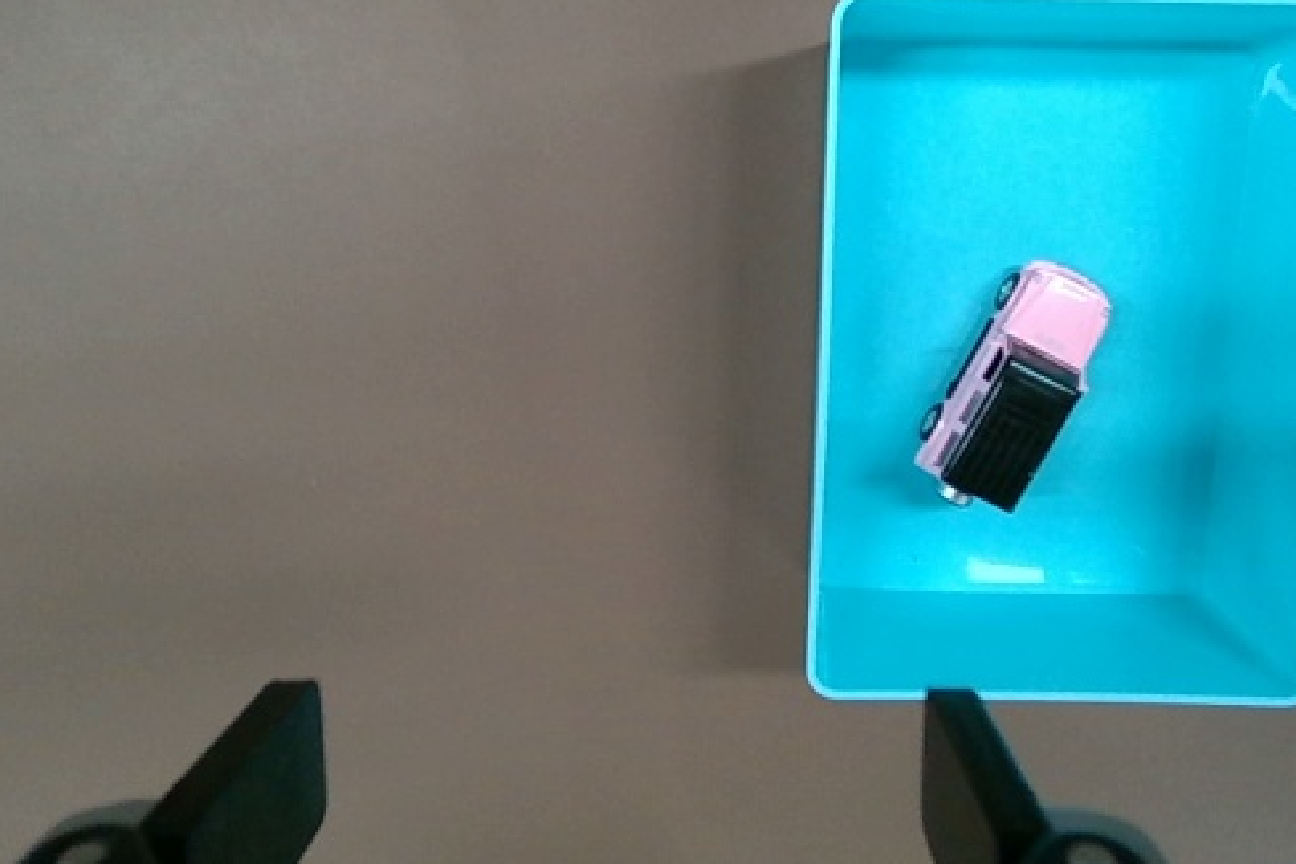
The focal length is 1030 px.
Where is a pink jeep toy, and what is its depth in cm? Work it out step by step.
Location: (1016, 388)
Opposite edges: (948, 500), (1079, 275)
Apparent size = √((1079 − 948)² + (500 − 275)²) = 260 px
Real size ≈ 12.9 cm
Depth = focal length × real size / apparent size = 1030 × 12.9 / 260 = 51.1 cm
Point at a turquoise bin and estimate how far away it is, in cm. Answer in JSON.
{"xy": [1175, 147], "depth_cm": 51.4}
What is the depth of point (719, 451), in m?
0.55
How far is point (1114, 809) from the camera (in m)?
0.58
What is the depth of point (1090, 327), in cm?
50.7
